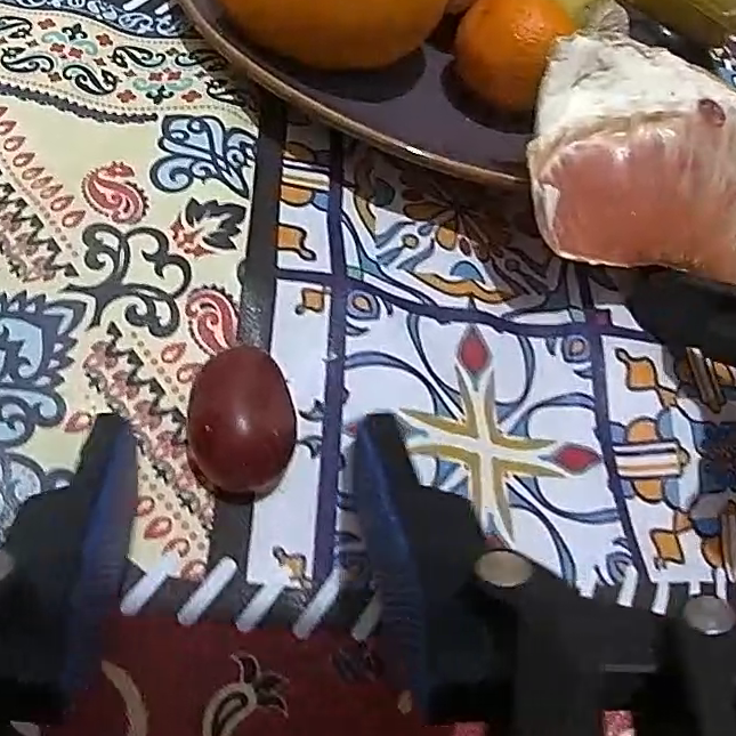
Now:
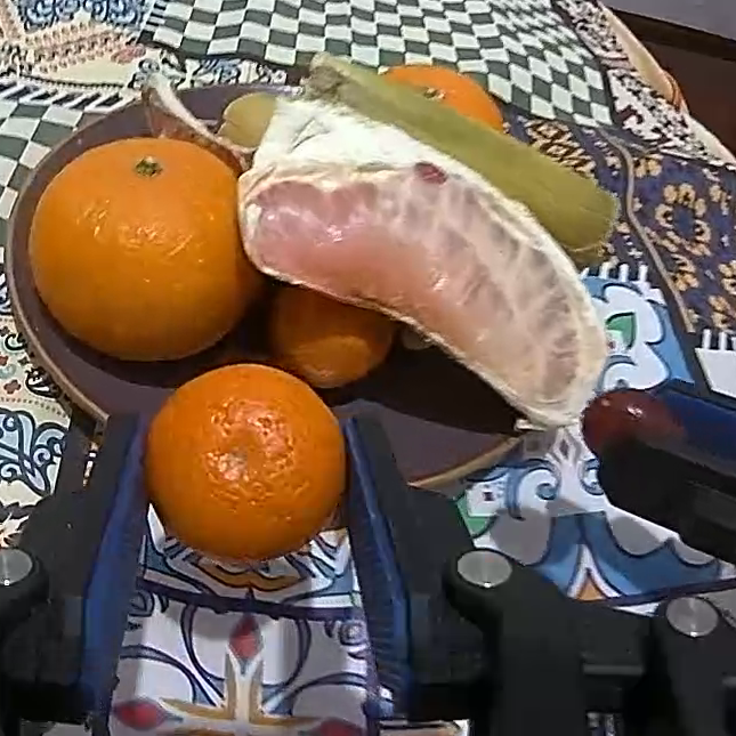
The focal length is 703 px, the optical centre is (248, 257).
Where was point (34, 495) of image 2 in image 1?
[233, 194]
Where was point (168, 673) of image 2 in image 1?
[405, 382]
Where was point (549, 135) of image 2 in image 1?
out of view
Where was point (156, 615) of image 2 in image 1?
[383, 319]
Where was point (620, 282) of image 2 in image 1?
out of view
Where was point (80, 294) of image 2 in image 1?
out of view
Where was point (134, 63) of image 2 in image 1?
out of view
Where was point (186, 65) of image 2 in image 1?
out of view
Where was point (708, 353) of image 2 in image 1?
out of view
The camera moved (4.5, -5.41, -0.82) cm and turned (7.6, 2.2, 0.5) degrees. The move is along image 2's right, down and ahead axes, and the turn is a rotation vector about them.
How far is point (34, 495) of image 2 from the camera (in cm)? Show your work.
Match in image 1: (233, 194)
Lens distortion: too large to triangulate
Depth by eye ≈ 16.7 cm
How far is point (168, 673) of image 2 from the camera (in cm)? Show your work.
Match in image 1: (405, 382)
Lens distortion: too large to triangulate
Depth by eye ≈ 14.3 cm
